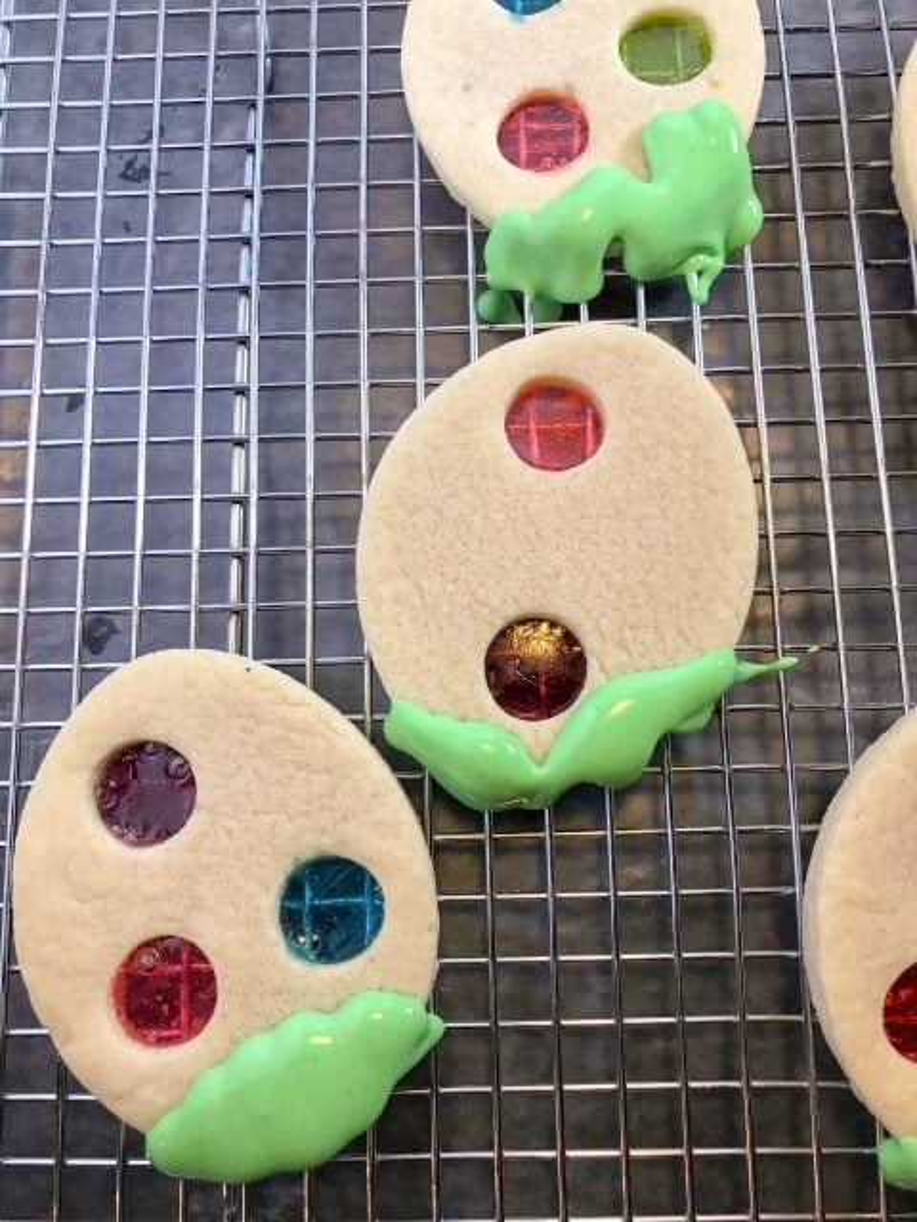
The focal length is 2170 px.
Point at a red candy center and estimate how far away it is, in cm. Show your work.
Pixel: (535, 669)
Endpoints: (520, 718), (549, 619)
Size in pixels = sqrt((549 - 520)**2 + (718 - 619)**2) = 103 px
Real size ~ 1.7 cm
Depth = focal length * real size / size in pixels = 2170 * 1.7 / 103 = 35.8 cm
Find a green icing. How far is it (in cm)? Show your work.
Pixel: (579, 741)
Endpoints: (430, 772), (793, 665)
Size in pixels = sqrt((793 - 430)**2 + (772 - 665)**2) = 378 px
Real size ~ 6.3 cm
Depth = focal length * real size / size in pixels = 2170 * 6.3 / 378 = 36.2 cm
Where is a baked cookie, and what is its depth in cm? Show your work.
Pixel: (224, 915)
Endpoints: (159, 655), (289, 1167)
Size in pixels = sqrt((289 - 159)**2 + (1167 - 655)**2) = 528 px
Real size ~ 8.7 cm
Depth = focal length * real size / size in pixels = 2170 * 8.7 / 528 = 35.8 cm
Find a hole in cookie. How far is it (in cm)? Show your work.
Pixel: (165, 991)
Endpoints: (148, 1043), (182, 938)
Size in pixels = sqrt((182 - 148)**2 + (1043 - 938)**2) = 110 px
Real size ~ 1.8 cm
Depth = focal length * real size / size in pixels = 2170 * 1.8 / 110 = 35.5 cm
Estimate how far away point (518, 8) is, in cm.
40.1
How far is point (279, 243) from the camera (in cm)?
41.5
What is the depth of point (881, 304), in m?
0.41
